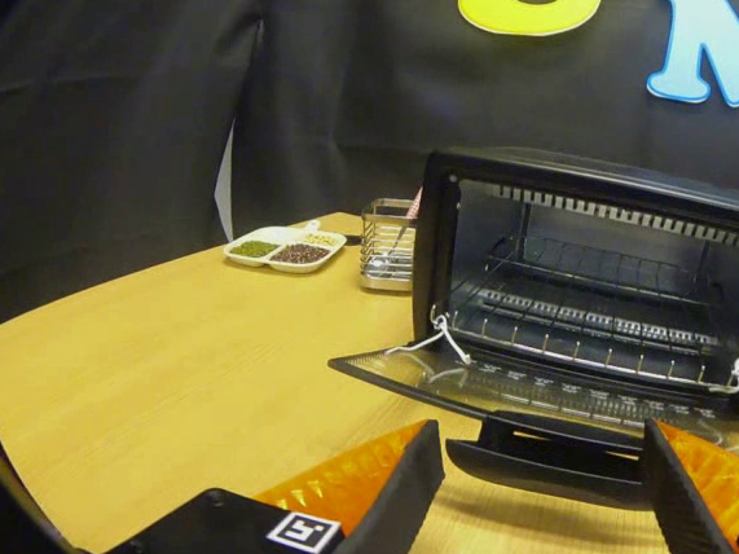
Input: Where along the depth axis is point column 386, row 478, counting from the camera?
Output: Looks like 0.111 m.
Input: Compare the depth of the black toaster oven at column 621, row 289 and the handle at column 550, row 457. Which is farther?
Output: That's the black toaster oven.
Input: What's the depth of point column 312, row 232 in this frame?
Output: Approximately 0.672 m.
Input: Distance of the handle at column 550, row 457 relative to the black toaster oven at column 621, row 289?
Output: About 0.323 m apart.
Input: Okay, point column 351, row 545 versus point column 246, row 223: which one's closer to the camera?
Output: Closer: point column 351, row 545
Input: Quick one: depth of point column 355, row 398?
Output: Close to 0.310 m.
